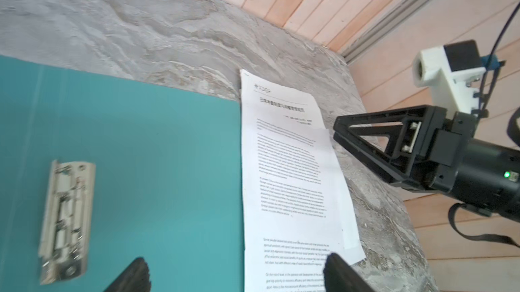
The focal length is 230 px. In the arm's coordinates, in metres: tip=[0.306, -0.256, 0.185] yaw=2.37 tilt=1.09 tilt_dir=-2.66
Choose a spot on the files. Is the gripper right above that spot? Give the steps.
Files: at (290, 181)
Where the gripper would land: (142, 277)
Offset right in the image ≈ 0.212 m
Offset up in the image ≈ 0.129 m
Image right, in the arm's axes = (cos(yaw), sin(yaw)) = (cos(2.37), sin(2.37)) = (-0.717, 0.697)
Image up, in the arm's axes = (-sin(yaw), cos(yaw)) = (-0.697, -0.717)
Move = offset right × image right + offset up × image up = 0.212 × (-0.717, 0.697) + 0.129 × (-0.697, -0.717) = (-0.242, 0.055) m
Goal = tip + move = (0.306, -0.256) + (-0.242, 0.055) = (0.064, -0.201) m
Length of the move = √((-0.242)² + 0.055²) = 0.248 m
Lined up (within 0.02 m)? 0.248 ≥ 0.02, so no
